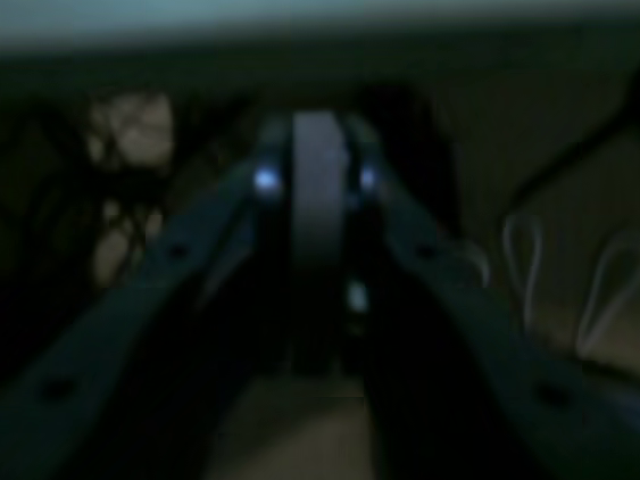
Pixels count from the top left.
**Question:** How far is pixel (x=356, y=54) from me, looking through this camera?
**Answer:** 16.6 cm.

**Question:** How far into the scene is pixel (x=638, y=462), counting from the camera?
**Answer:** 5.7 cm.

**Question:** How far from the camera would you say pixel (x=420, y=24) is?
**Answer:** 15.3 cm.

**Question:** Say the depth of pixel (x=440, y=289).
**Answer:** 7.9 cm.

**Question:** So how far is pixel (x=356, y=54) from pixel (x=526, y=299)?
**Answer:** 75.4 cm.

